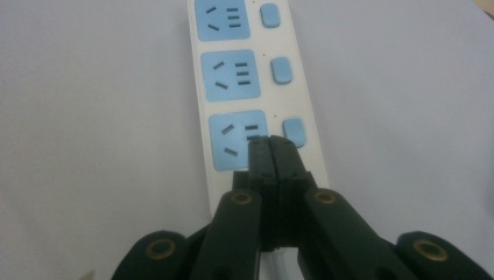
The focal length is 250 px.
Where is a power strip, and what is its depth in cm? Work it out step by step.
Position in the image: (256, 86)
Edge pixels: (199, 106), (308, 93)
Size in pixels = √((308 − 199)² + (106 − 93)²) = 110 px
Real size ≈ 7.0 cm
Distance = focal length × real size / size in pixels = 250 × 7.0 / 110 = 15.9 cm
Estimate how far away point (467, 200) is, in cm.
19.0
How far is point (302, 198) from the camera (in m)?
0.076
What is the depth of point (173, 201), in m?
0.166
